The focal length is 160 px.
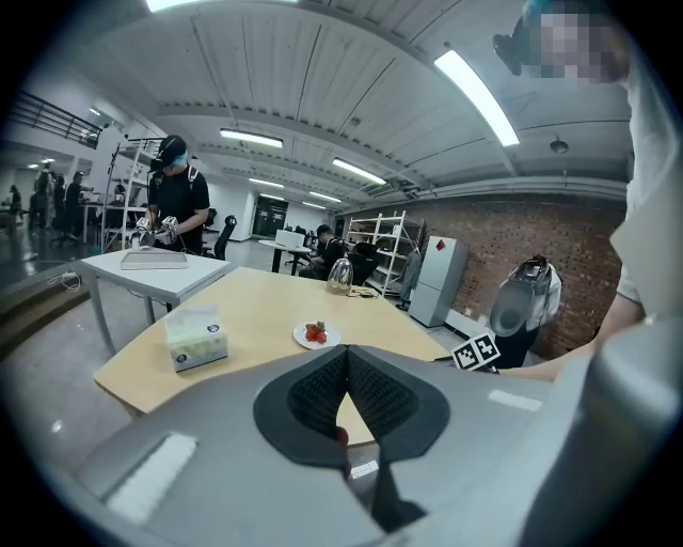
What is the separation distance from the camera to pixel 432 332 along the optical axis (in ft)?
7.591

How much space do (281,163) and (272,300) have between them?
4454 mm

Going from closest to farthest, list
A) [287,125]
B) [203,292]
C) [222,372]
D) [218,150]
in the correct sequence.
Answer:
[222,372], [203,292], [287,125], [218,150]

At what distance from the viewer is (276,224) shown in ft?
16.698

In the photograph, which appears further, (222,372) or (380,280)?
(380,280)

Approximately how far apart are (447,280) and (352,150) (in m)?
2.729

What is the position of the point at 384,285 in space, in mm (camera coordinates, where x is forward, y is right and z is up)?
(3572, 939, -385)

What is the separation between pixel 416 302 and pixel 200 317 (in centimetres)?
292.5

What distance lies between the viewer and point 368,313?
77.5cm

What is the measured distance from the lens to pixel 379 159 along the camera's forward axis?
2.661 meters

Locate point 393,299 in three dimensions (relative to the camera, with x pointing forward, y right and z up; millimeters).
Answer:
(3622, 1163, -719)

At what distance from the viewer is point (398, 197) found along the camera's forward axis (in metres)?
4.110

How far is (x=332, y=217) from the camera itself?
5.560m

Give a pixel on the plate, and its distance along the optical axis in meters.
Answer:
(300, 335), 0.462 meters

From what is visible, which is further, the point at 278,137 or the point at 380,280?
the point at 380,280

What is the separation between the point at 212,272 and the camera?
74.8 cm

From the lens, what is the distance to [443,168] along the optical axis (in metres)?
2.447

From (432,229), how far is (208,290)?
3778 mm
